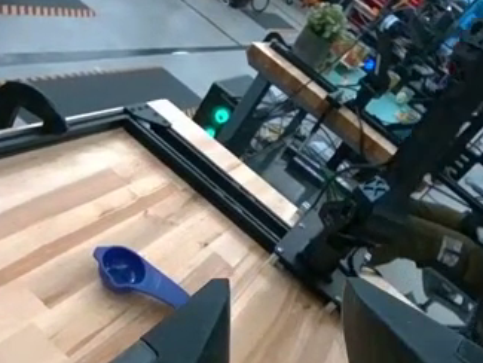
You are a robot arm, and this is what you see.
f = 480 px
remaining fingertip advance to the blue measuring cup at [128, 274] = 36.4 centimeters.
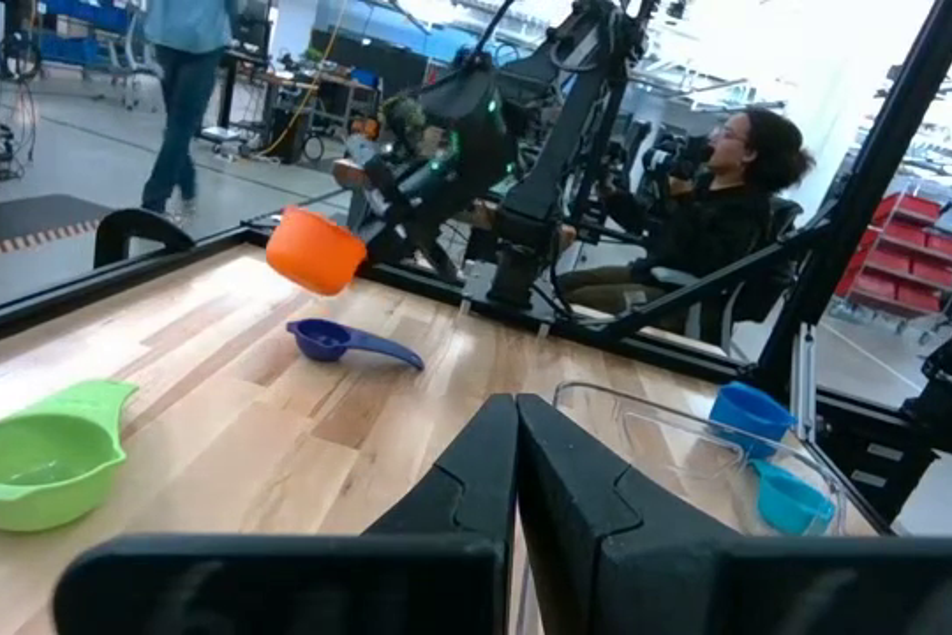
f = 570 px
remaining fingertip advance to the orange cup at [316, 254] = 39.4 centimeters.
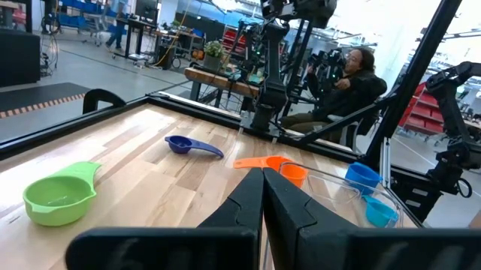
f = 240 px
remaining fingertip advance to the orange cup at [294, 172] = 32.8 centimeters.
